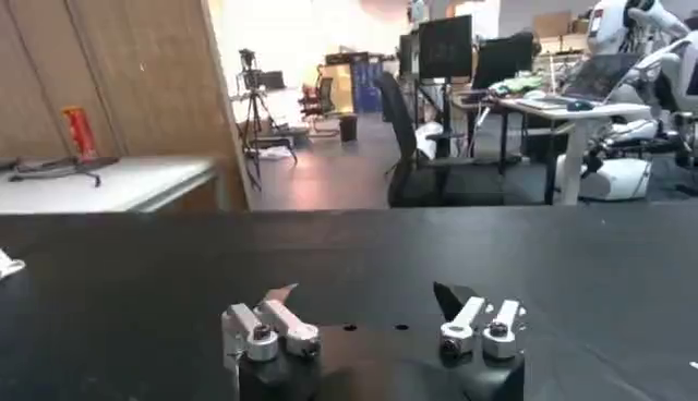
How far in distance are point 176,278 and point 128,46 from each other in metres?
1.344

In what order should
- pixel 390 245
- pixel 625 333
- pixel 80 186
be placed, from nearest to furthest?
pixel 625 333 < pixel 390 245 < pixel 80 186

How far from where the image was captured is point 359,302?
16.13 inches

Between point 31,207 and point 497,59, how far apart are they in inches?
135.69

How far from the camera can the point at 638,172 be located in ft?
7.975

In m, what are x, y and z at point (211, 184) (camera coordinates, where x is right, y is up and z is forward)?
(-0.528, 0.077, 1.335)

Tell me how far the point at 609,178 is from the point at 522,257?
2.519 m

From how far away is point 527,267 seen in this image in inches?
17.43

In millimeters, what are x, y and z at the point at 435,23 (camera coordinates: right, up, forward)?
(552, 1190, 2314)

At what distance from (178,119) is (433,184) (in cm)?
114.2

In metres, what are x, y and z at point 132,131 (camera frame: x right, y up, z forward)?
(-0.941, 0.318, 1.516)

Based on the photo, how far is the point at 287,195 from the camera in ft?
10.856

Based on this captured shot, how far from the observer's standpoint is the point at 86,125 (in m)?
1.459

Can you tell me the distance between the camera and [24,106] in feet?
5.076

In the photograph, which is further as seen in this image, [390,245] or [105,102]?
[105,102]

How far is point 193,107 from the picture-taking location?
1.429 m

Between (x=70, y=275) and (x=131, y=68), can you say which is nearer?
(x=70, y=275)

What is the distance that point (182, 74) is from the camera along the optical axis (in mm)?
1402

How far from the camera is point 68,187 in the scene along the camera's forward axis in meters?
1.091

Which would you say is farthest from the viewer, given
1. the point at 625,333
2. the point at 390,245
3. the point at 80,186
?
the point at 80,186

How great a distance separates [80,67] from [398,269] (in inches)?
66.65

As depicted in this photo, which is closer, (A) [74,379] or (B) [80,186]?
(A) [74,379]

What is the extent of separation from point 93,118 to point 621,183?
3146 millimetres
